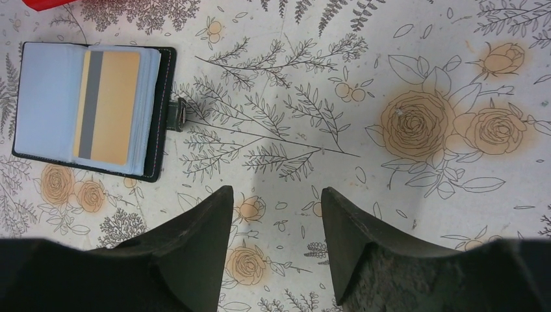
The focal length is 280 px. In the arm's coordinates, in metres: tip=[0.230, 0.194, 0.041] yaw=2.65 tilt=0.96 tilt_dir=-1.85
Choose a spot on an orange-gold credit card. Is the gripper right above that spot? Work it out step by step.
Orange-gold credit card: at (112, 66)
Spot straight below the gripper: (294, 189)
Offset right in the image: about -0.139 m
Offset up in the image: about 0.094 m
Image right, in the arm's axes = (cos(yaw), sin(yaw)) = (cos(2.65), sin(2.65)) = (-0.882, 0.472)
Image up, in the arm's axes = (-sin(yaw), cos(yaw)) = (-0.472, -0.882)
Move = offset right * image right + offset up * image up = -0.139 * (-0.882, 0.472) + 0.094 * (-0.472, -0.882) = (0.078, -0.149) m
Target = tip + move = (0.230, 0.194) + (0.078, -0.149) = (0.308, 0.045) m
Length of the move = sqrt(0.078^2 + (-0.149)^2) = 0.168 m
Lined up (within 0.02 m)? 0.168 >= 0.02, so no
